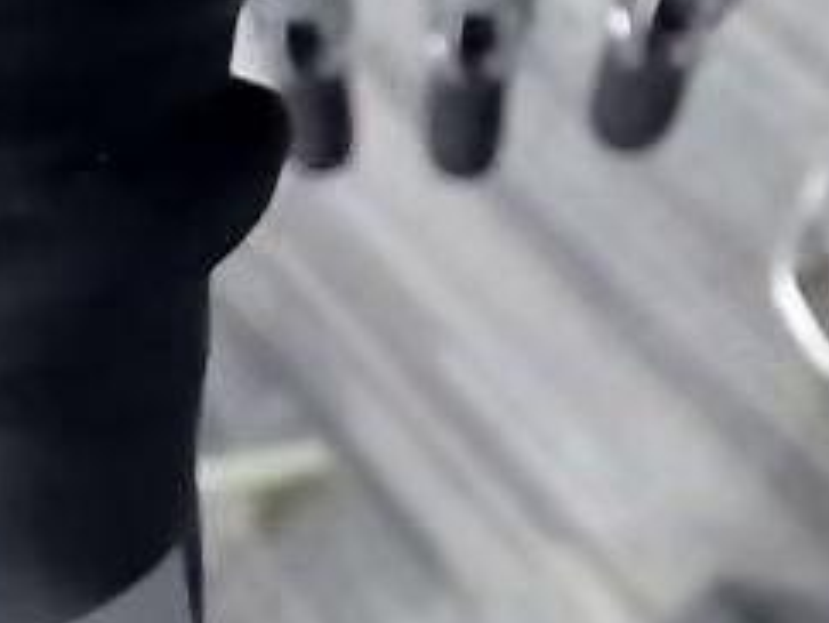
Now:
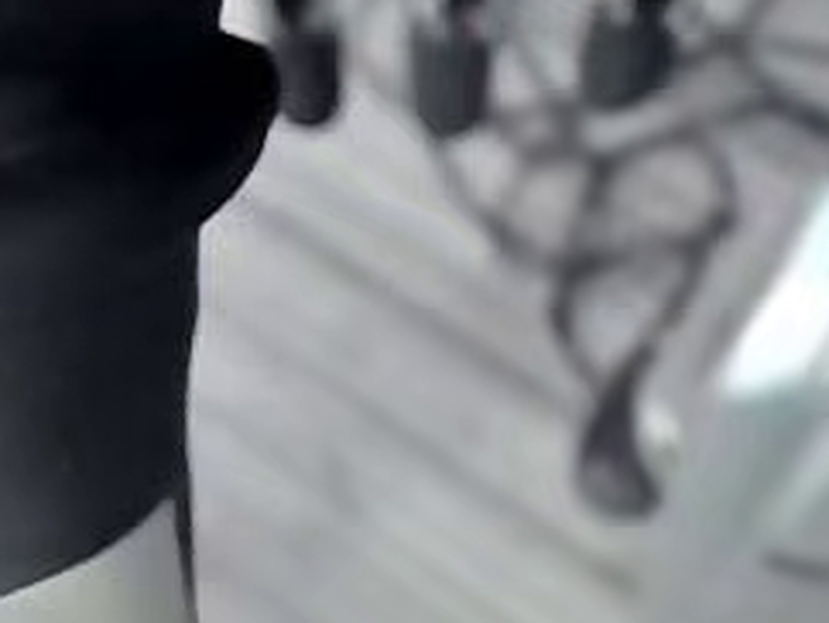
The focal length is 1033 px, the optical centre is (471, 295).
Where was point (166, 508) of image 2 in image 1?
on the gripper
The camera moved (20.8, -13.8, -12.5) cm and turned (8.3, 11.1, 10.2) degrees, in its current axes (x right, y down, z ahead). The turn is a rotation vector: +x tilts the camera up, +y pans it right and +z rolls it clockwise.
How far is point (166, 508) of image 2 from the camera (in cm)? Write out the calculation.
Match in image 1: it moves with the camera, so can't triangulate
Estimated depth ≈ 7.4 cm
